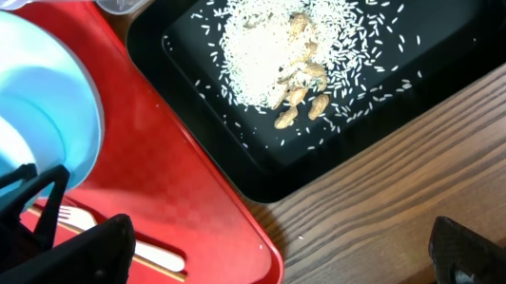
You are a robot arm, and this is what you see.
[request] How far would the fingers have to move in a straight line to touch the black tray at x=477, y=28, in inches? No need to be exact. Digits only.
[reply] 10
